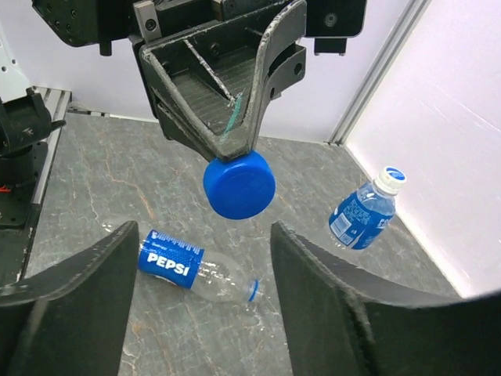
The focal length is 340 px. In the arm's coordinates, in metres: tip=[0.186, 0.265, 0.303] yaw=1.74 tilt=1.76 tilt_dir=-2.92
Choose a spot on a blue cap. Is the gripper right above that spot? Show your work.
Blue cap: at (238, 180)
Where the gripper would land: (204, 227)
Gap right in the image ~ 0.007 m
Gap up in the image ~ 0.005 m
Image right, in the arm's axes = (cos(yaw), sin(yaw)) = (cos(1.74), sin(1.74)) = (-0.168, 0.986)
Image up, in the arm's axes = (-sin(yaw), cos(yaw)) = (-0.986, -0.168)
Move = gap right * image right + gap up * image up = 0.007 * (-0.168, 0.986) + 0.005 * (-0.986, -0.168) = (-0.006, 0.006) m
Goal = tip + move = (0.186, 0.265) + (-0.006, 0.006) = (0.180, 0.271) m
Distance to move = sqrt((-0.006)**2 + 0.006**2) = 0.008 m
Lined up (within 0.02 m)? 0.008 < 0.02, so yes
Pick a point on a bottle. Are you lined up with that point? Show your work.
Bottle: at (362, 215)
Where the gripper would land: (204, 227)
Gap right in the image ~ 0.247 m
Gap up in the image ~ 0.209 m
Image right, in the arm's axes = (cos(yaw), sin(yaw)) = (cos(1.74), sin(1.74)) = (-0.168, 0.986)
Image up, in the arm's axes = (-sin(yaw), cos(yaw)) = (-0.986, -0.168)
Move = gap right * image right + gap up * image up = 0.247 * (-0.168, 0.986) + 0.209 * (-0.986, -0.168) = (-0.248, 0.208) m
Goal = tip + move = (0.186, 0.265) + (-0.248, 0.208) = (-0.062, 0.473) m
Distance to move = sqrt((-0.248)**2 + 0.208**2) = 0.324 m
Lined up (within 0.02 m)? 0.324 >= 0.02, so no
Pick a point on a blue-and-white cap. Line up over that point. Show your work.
Blue-and-white cap: at (391, 179)
Where the gripper would land: (204, 227)
Gap right in the image ~ 0.256 m
Gap up in the image ~ 0.219 m
Image right, in the arm's axes = (cos(yaw), sin(yaw)) = (cos(1.74), sin(1.74)) = (-0.168, 0.986)
Image up, in the arm's axes = (-sin(yaw), cos(yaw)) = (-0.986, -0.168)
Move = gap right * image right + gap up * image up = 0.256 * (-0.168, 0.986) + 0.219 * (-0.986, -0.168) = (-0.259, 0.216) m
Goal = tip + move = (0.186, 0.265) + (-0.259, 0.216) = (-0.073, 0.481) m
Distance to move = sqrt((-0.259)**2 + 0.216**2) = 0.337 m
Lined up to begin with (within 0.02 m)? 0.337 >= 0.02, so no
